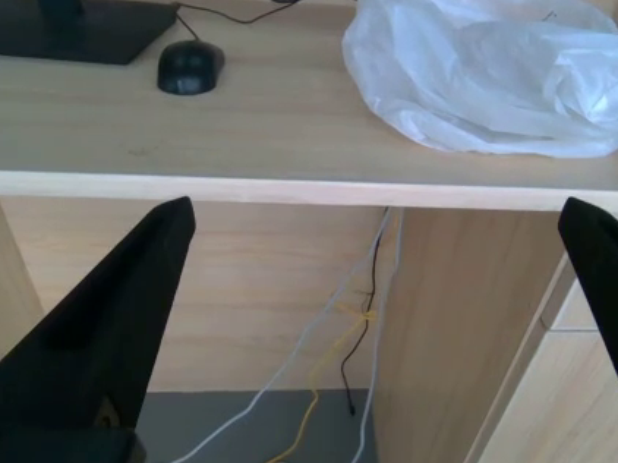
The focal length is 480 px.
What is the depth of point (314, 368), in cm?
114.0
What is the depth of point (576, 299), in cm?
41.5
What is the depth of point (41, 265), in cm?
92.3
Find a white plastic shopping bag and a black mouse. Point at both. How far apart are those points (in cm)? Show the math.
White plastic shopping bag: pixel (516, 63), depth ≈ 29.2 cm
Black mouse: pixel (189, 68), depth ≈ 41.6 cm
Difference in the image plane ≈ 24.5 cm
Depth difference = 41.6 - 29.2 = 12.4 cm
Total distance = sqrt(difference in the image plane^2 + depth difference^2) = sqrt(24.5^2 + 12.4^2) = 27.5 cm
